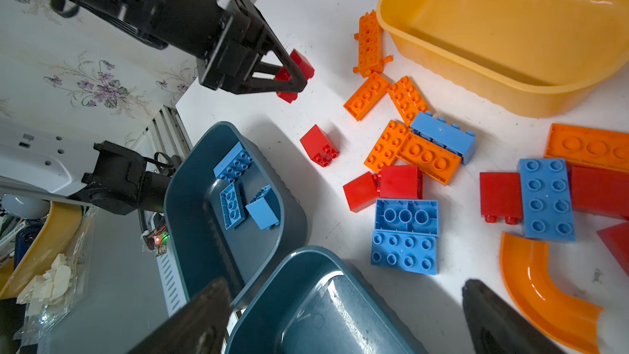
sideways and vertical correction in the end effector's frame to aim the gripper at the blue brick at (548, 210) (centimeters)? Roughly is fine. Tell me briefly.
You'd move 17 centimeters right and 4 centimeters down.
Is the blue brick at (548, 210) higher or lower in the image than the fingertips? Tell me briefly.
In the image, the blue brick at (548, 210) appears higher than the fingertips.
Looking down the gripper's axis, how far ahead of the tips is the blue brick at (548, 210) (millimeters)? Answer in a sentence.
The fingertips would draw level with the blue brick at (548, 210) after a forward move of 92 millimeters.
